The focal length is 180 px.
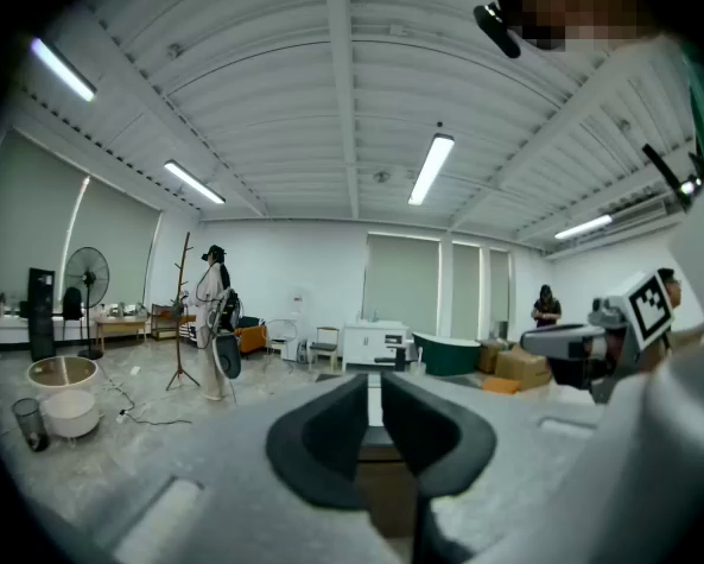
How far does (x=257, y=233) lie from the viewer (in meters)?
3.50

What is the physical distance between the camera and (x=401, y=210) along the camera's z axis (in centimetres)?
312.5

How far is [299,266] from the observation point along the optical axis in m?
3.38

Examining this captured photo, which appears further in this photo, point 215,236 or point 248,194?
point 215,236

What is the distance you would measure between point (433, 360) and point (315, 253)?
2.79 m

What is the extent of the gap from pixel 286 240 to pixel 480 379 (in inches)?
164.61

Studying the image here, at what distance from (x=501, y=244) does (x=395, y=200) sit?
268.8cm

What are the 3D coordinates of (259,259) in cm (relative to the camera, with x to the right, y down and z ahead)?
(-186.3, -45.5, 342.7)

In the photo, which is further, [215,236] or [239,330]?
[215,236]

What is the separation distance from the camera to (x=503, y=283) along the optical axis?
3144 millimetres

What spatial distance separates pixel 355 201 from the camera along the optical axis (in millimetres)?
2640

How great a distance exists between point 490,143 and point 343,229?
2.73 meters

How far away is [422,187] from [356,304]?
7.222 ft

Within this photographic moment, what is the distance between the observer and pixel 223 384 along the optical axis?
1512mm

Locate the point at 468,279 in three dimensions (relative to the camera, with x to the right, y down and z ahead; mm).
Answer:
(2364, -57, 3229)

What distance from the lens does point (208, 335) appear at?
1.42 metres

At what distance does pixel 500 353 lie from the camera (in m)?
2.13

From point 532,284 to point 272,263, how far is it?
5.78 metres

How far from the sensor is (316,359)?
279.5cm

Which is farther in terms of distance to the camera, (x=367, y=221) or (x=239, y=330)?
(x=367, y=221)

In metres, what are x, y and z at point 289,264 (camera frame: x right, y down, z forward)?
(-1.216, -0.345, 3.396)
